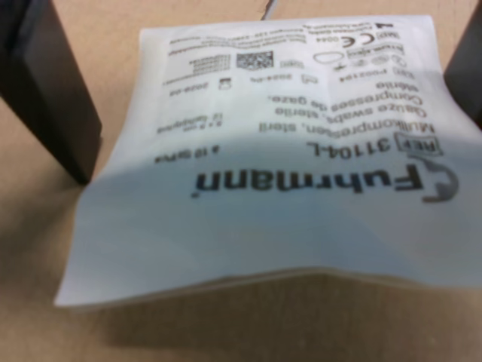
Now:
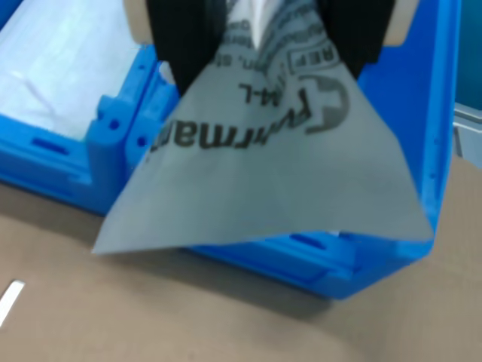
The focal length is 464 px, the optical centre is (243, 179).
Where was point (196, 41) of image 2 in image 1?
moved
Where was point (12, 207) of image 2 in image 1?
out of view
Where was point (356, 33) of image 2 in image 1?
moved
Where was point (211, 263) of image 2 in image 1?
out of view
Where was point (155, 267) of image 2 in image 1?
out of view
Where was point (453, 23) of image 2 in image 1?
out of view
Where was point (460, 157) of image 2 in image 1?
out of view
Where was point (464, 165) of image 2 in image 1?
out of view
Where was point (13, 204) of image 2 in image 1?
out of view
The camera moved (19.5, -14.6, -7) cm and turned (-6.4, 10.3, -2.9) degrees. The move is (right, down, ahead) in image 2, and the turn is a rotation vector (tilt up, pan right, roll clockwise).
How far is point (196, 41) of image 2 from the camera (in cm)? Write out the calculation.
Same point in image 1: it moved, so can't triangulate
Depth ≈ 10.0 cm
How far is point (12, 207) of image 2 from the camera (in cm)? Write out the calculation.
Same point in image 1: out of view, so can't triangulate
Depth ≈ 29.4 cm
